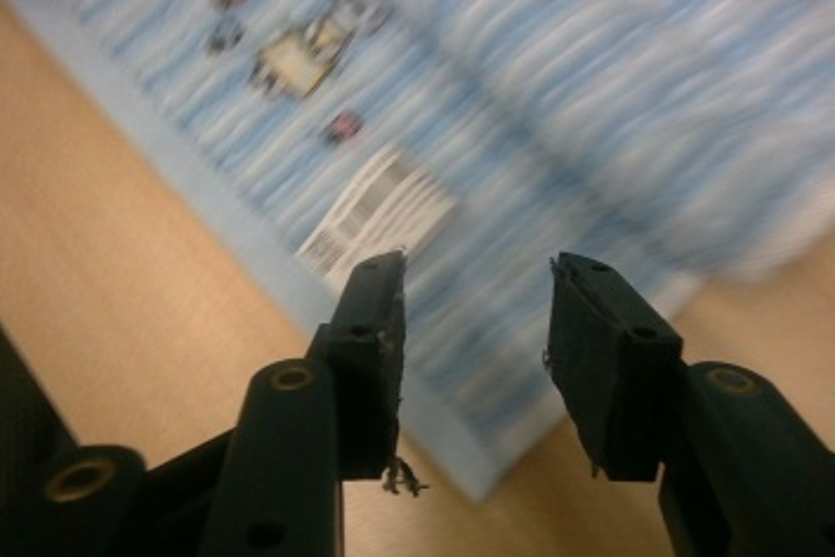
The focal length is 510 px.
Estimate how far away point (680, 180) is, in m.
0.148
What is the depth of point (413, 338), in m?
0.142
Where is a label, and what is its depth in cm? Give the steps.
Pixel: (380, 215)
Edge pixels: (323, 277), (426, 173)
Size in the image = √((426 − 323)² + (277 − 173)²) = 146 px
Physical size ≈ 4.3 cm
Depth = focal length × physical size ÷ size in the image = 510 × 4.3 ÷ 146 = 15.0 cm
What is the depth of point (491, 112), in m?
0.156
